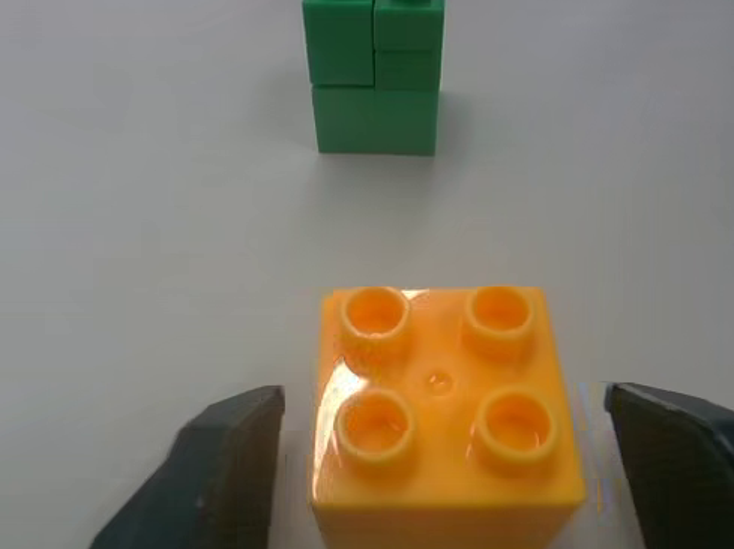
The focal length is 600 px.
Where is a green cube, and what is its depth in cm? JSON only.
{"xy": [336, 21], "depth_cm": 12.7}
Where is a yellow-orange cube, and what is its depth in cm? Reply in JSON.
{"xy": [446, 467], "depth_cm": 7.3}
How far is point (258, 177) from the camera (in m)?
0.152
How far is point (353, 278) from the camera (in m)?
0.132
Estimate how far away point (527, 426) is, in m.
0.076
